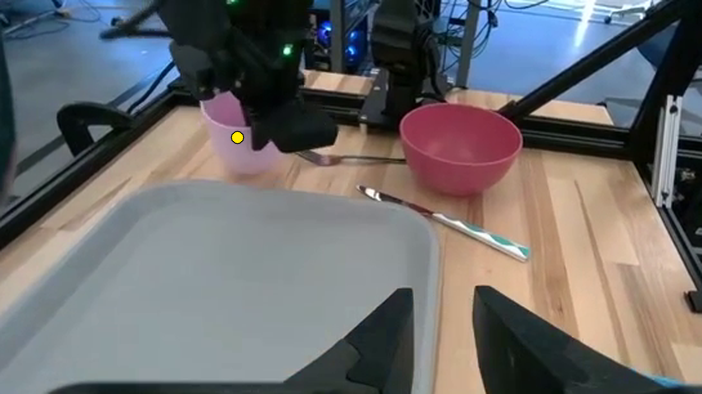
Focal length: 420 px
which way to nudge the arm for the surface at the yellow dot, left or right Left.
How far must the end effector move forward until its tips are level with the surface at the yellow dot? Around 38.2 centimetres.
